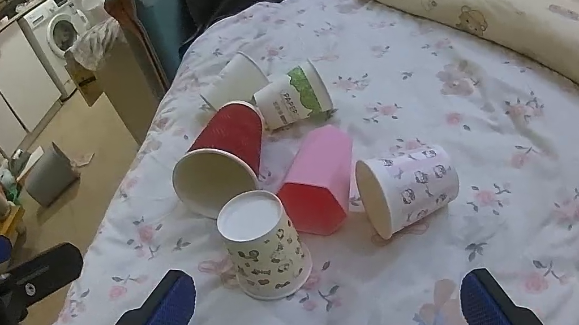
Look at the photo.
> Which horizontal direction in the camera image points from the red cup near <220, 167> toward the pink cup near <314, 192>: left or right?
Right
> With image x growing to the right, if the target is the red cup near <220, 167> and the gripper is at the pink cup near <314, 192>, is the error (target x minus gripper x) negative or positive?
Negative
